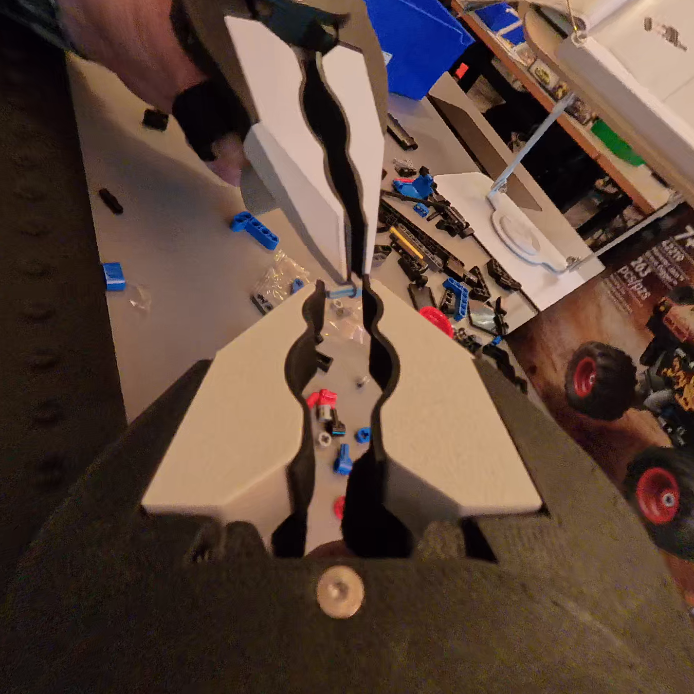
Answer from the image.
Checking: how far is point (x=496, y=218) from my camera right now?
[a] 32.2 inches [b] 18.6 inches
[b] 18.6 inches
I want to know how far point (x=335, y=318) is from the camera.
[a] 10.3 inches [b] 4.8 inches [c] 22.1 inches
[a] 10.3 inches
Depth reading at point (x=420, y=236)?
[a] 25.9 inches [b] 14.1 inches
[b] 14.1 inches
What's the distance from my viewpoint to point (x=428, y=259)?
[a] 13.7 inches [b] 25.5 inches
[a] 13.7 inches
